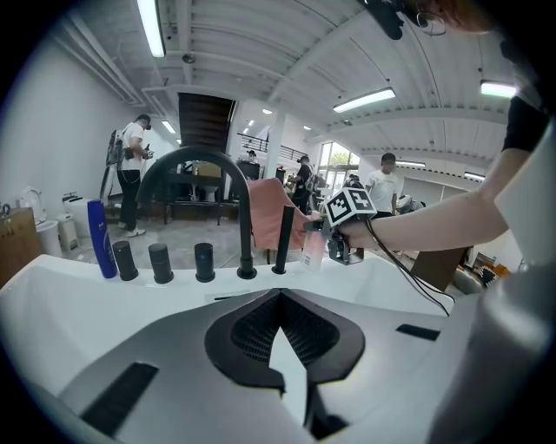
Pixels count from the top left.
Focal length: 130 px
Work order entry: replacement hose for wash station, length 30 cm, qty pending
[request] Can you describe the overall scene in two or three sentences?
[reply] A gripper is in the foreground over a white tub or basin with black fixtures along its rim, including a tall curved spout. An arm reaches in from the right near a cube with black-and-white markers. Behind it is a bright, industrial-looking room with several people standing around and strip lights on the ceiling.
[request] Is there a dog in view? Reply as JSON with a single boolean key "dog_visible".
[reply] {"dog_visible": false}
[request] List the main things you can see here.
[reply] I can see a gripper, a white basin, a black curved faucet, black knobs, a blue bottle-like container, a pink cloth or chair, a marker cube with cables, an outstretched arm and several people.
[request] Which is more close to camera, the spot at pixel (381, 125) or the bottle near (313, 249)?
[reply] The bottle near (313, 249)
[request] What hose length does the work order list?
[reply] The work order lists a hose length of 30 cm.
